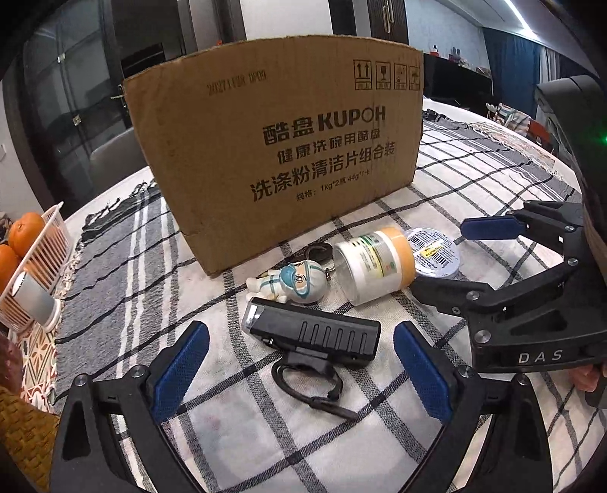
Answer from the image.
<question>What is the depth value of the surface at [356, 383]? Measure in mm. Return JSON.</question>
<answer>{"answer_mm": 110}</answer>
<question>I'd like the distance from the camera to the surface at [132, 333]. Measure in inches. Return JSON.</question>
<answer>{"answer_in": 5.6}</answer>
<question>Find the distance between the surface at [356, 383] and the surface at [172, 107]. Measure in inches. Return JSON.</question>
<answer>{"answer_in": 6.8}</answer>
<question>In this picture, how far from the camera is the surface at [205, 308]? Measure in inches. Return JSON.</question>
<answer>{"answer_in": 6.1}</answer>
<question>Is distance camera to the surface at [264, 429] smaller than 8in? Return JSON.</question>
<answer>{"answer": true}</answer>
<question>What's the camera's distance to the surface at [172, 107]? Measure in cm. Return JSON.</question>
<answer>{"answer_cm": 8.6}</answer>
